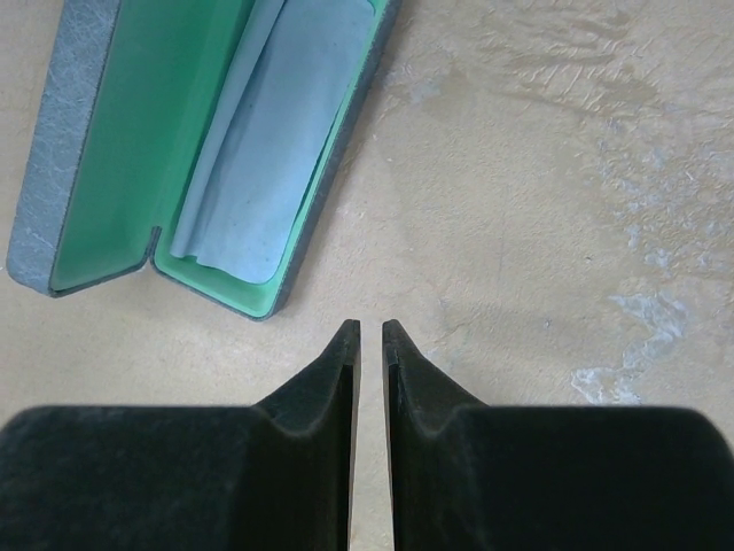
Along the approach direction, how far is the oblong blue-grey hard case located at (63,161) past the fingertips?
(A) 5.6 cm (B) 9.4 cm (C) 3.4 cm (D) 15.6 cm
C
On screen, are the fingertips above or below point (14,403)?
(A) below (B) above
B
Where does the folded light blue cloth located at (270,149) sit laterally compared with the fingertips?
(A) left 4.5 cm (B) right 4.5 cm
A
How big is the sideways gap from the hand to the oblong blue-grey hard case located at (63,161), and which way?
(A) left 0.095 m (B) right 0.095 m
A
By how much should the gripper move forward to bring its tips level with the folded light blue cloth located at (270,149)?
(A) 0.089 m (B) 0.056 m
A
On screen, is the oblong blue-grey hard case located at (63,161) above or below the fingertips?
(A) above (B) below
A
